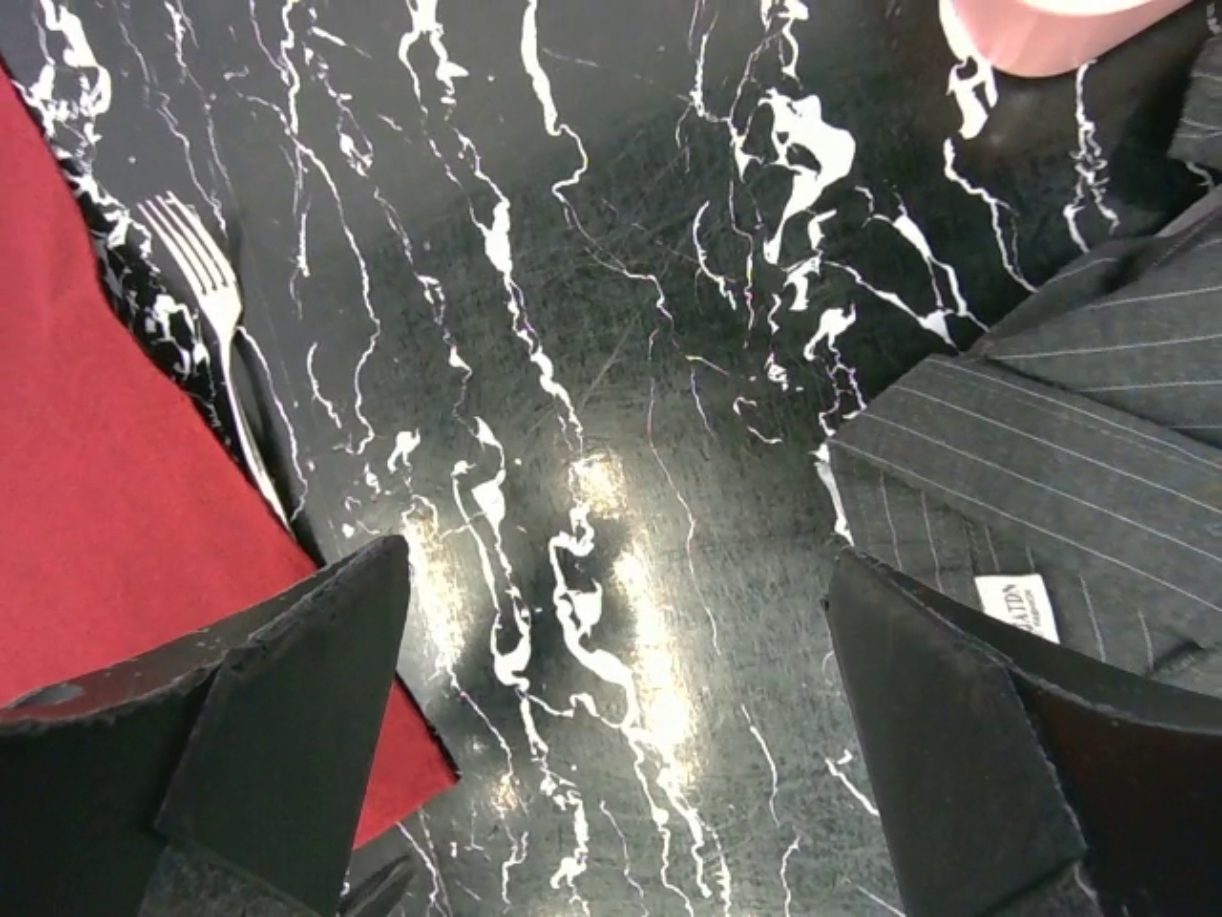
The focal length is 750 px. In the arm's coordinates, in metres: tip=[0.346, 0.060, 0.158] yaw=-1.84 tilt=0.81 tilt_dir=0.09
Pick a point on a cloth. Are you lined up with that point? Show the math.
Cloth: pixel (1054, 453)
Where the gripper would land if lowered vertically: (748, 469)
Gap right in the image ≈ 0.095 m
Gap up in the image ≈ 0.015 m
Image right, in the arm's axes = (cos(yaw), sin(yaw)) = (cos(-1.84), sin(-1.84)) = (-0.266, -0.964)
Image up, in the arm's axes = (-sin(yaw), cos(yaw)) = (0.964, -0.266)
Move = gap right × image right + gap up × image up = 0.095 × (-0.266, -0.964) + 0.015 × (0.964, -0.266) = (-0.011, -0.096) m
New position = tip + move = (0.346, 0.060) + (-0.011, -0.096) = (0.335, -0.036) m
Distance to move = √((-0.011)² + (-0.096)²) = 0.097 m
Lined up (within 0.02 m)? 0.097 ≥ 0.02, so no
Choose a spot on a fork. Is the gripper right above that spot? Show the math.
Fork: pixel (197, 253)
Where the gripper would land if lowered vertically: (748, 469)
Gap right in the image ≈ -0.264 m
Gap up in the image ≈ 0.097 m
Image right, in the arm's axes = (cos(yaw), sin(yaw)) = (cos(-1.84), sin(-1.84)) = (-0.266, -0.964)
Image up, in the arm's axes = (-sin(yaw), cos(yaw)) = (0.964, -0.266)
Move = gap right × image right + gap up × image up = -0.264 × (-0.266, -0.964) + 0.097 × (0.964, -0.266) = (0.164, 0.229) m
New position = tip + move = (0.346, 0.060) + (0.164, 0.229) = (0.510, 0.289) m
Distance to move = √(0.164² + 0.229²) = 0.282 m
Lined up (within 0.02 m)? 0.282 ≥ 0.02, so no
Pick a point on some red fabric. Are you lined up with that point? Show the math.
Red fabric: pixel (138, 535)
Where the gripper would land if lowered vertically: (748, 469)
Gap right in the image ≈ -0.330 m
Gap up in the image ≈ -0.048 m
Image right, in the arm's axes = (cos(yaw), sin(yaw)) = (cos(-1.84), sin(-1.84)) = (-0.266, -0.964)
Image up, in the arm's axes = (-sin(yaw), cos(yaw)) = (0.964, -0.266)
Move = gap right × image right + gap up × image up = -0.330 × (-0.266, -0.964) + (-0.048) × (0.964, -0.266) = (0.042, 0.331) m
New position = tip + move = (0.346, 0.060) + (0.042, 0.331) = (0.388, 0.391) m
Distance to move = √(0.042² + 0.331²) = 0.334 m
Lined up (within 0.02 m)? 0.334 ≥ 0.02, so no
